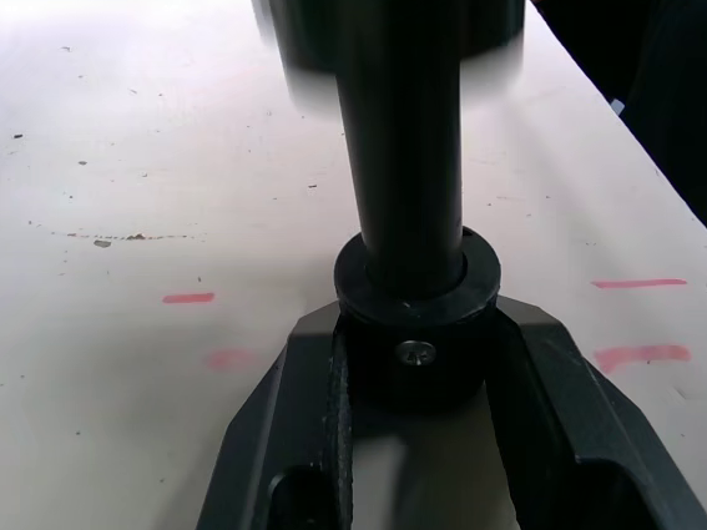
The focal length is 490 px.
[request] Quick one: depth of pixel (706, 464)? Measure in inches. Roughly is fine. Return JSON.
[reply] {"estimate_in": 3}
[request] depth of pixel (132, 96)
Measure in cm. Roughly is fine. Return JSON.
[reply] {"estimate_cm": 18}
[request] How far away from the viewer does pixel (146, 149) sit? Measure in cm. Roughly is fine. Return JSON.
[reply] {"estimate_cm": 16}
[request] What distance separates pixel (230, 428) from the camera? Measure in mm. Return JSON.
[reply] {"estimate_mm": 65}
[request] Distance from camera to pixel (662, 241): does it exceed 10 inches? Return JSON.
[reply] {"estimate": false}
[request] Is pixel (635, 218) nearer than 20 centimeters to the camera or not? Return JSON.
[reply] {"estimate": true}
